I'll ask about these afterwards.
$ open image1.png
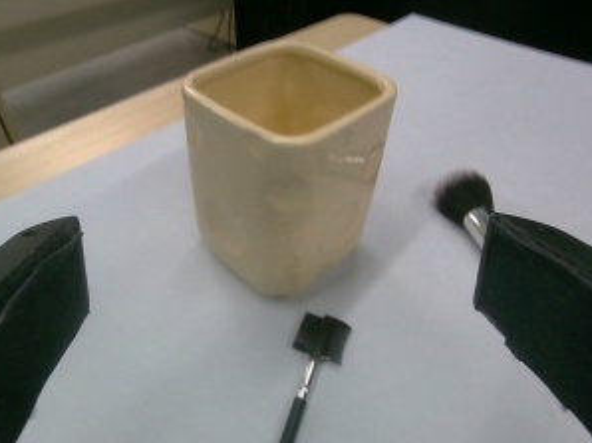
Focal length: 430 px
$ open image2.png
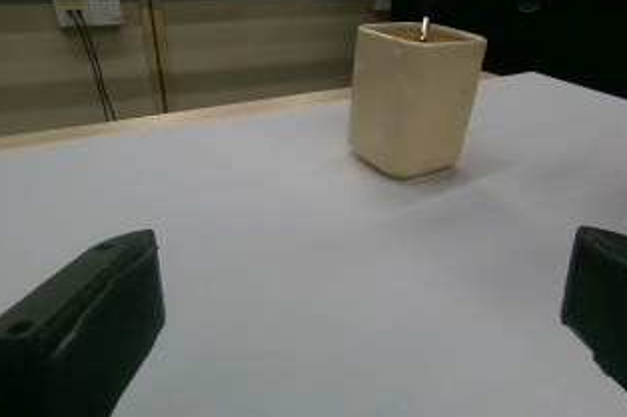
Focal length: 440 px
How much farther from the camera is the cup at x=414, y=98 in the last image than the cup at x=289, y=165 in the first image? 144mm
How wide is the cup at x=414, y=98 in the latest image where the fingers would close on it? 97mm
